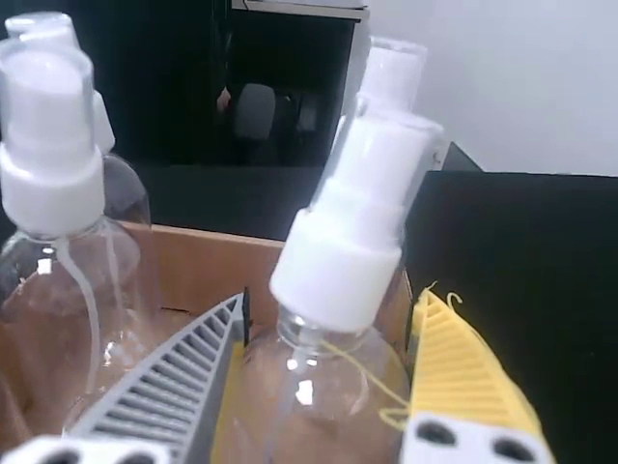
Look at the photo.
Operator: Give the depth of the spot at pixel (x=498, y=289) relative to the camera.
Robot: 299 mm
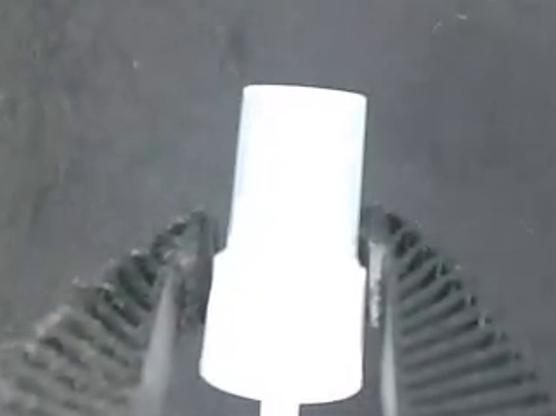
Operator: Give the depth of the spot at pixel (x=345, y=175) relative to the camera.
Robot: 125 mm
